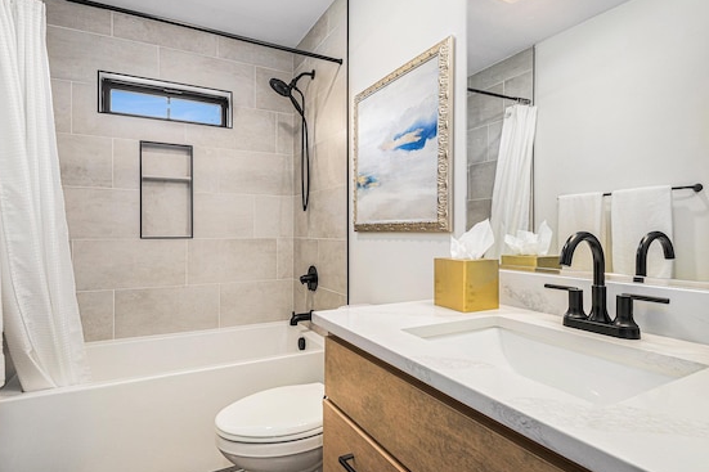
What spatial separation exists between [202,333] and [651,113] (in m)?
2.50

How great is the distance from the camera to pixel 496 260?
1.18 metres

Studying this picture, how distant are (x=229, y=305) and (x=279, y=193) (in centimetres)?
88

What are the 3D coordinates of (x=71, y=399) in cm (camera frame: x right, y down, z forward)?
(-117, 68, 155)

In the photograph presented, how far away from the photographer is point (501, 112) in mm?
1294

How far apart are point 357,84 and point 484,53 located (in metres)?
0.89

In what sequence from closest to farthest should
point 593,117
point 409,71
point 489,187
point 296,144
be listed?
point 593,117, point 489,187, point 409,71, point 296,144

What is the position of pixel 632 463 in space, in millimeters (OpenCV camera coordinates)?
(270, 222, 388)

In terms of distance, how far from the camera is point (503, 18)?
50.4 inches

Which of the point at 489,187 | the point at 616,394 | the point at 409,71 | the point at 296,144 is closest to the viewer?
the point at 616,394

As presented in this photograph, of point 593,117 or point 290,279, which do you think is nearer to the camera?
point 593,117

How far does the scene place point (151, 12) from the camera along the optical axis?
94.7 inches

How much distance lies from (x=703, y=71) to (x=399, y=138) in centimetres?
103

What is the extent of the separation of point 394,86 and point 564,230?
1.01m

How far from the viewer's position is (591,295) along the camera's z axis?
1.00 meters

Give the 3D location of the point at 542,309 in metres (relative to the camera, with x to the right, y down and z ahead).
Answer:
(0.54, 0.21, 1.13)

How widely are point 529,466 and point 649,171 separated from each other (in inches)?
30.0

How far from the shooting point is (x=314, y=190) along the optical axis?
2.55 metres

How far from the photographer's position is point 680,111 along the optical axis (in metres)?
0.87

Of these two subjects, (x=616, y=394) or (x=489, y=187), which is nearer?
(x=616, y=394)

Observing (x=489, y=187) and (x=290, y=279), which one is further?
(x=290, y=279)

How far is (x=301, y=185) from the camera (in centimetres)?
270

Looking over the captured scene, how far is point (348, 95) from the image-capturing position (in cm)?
216
